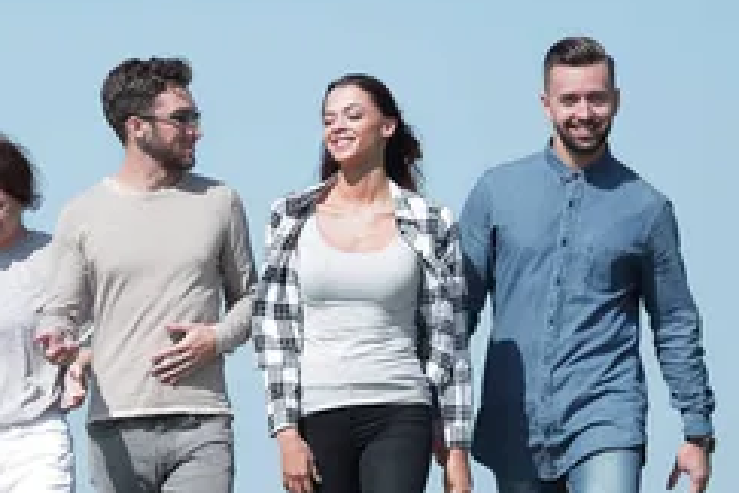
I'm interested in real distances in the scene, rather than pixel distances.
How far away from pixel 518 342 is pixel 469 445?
720 mm

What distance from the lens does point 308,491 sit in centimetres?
1900

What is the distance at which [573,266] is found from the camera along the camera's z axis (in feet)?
64.2

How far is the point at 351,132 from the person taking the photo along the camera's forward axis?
19467 millimetres

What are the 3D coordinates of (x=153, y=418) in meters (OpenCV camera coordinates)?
(-0.71, 0.56, 19.29)

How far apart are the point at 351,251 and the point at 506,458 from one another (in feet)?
3.39

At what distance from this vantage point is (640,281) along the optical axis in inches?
783

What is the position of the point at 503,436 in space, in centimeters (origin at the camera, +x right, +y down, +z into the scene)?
(45, 63, 1974)

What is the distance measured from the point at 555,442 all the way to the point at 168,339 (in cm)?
131

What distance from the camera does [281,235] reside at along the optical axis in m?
19.4

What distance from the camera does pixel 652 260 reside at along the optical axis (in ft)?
64.9

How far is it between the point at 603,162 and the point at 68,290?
1903 mm

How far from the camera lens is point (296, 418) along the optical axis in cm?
1911

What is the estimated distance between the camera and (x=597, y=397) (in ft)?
63.3

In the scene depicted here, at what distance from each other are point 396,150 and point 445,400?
1.10 m

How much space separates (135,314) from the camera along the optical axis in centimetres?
1936

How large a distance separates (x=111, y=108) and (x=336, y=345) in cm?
136

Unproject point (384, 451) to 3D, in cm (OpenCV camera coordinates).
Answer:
(5, 65, 1874)
